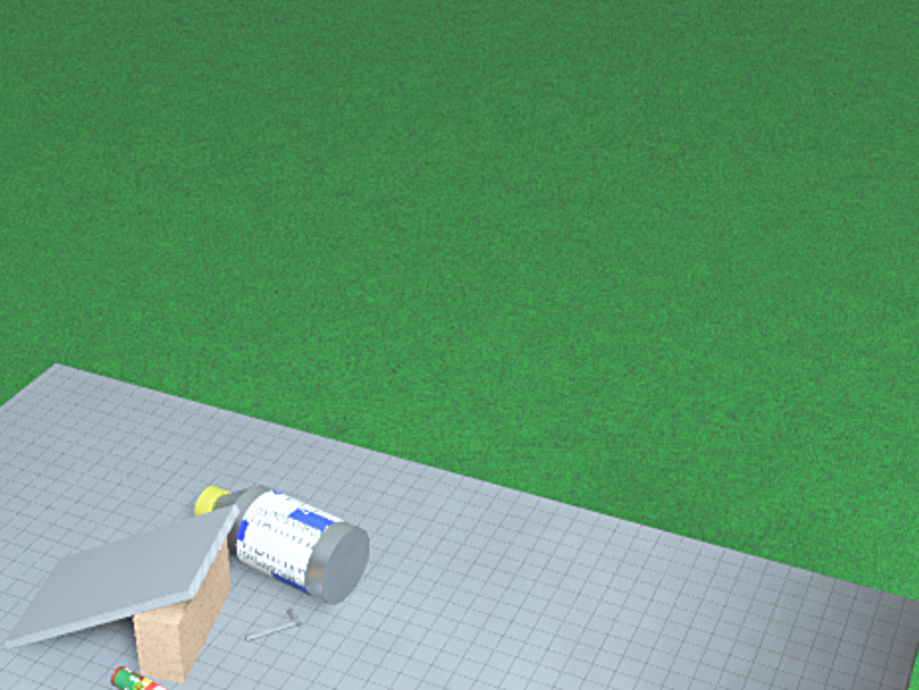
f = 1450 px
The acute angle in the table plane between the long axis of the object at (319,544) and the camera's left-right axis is 32 deg.
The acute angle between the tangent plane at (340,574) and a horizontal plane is 90 deg.
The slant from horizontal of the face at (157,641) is 90 deg.
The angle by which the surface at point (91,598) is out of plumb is 62 deg.
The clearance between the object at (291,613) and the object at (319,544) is 0.014m.
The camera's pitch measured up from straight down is 59 deg.
